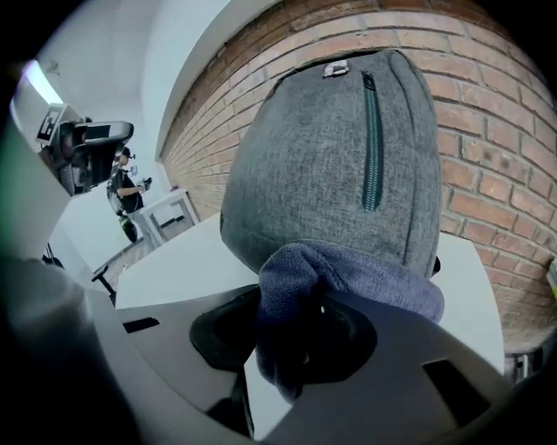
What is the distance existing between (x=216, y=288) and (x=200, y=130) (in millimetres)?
875

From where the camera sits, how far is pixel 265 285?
0.268 ft

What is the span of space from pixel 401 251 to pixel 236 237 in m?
0.171

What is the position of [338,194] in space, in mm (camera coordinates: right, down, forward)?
(37, -18, 85)

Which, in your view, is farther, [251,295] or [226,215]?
[226,215]

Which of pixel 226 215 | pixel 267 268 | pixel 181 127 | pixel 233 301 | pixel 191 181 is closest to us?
pixel 233 301

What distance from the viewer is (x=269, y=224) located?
0.125 meters

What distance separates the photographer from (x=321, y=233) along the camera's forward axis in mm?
94

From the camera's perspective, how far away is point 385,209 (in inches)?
2.93

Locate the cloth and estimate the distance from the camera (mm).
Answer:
(352,281), 82 mm

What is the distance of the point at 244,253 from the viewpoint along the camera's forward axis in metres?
0.155

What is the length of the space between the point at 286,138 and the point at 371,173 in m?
0.083

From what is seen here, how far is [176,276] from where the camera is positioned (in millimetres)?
231

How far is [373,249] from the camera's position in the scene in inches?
3.09

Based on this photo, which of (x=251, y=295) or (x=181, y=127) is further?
(x=181, y=127)

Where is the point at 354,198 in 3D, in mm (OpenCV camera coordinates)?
(47, -15, 81)

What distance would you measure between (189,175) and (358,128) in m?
1.453

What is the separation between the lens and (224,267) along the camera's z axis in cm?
24.5
